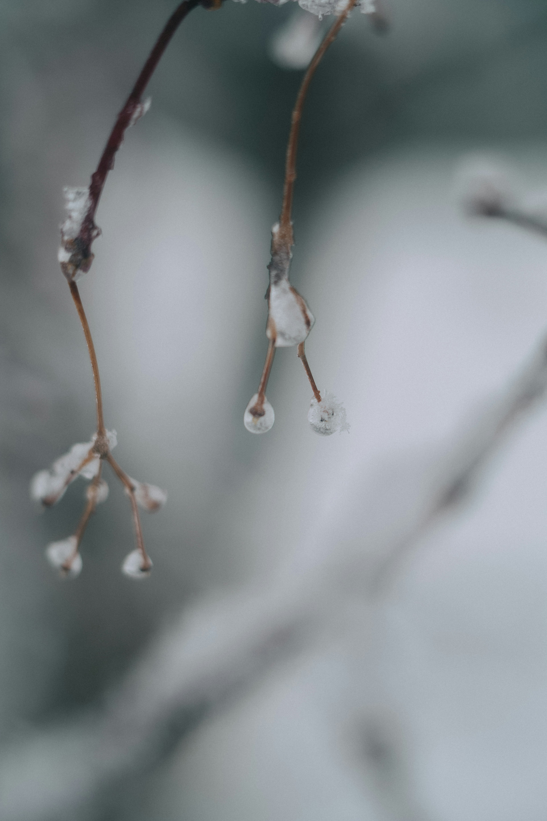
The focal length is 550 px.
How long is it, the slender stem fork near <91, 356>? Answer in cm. Roughly 1.9 cm
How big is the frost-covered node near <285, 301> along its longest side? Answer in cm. Roughly 1.4 cm
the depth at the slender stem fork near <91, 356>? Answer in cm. Roughly 7.0 cm
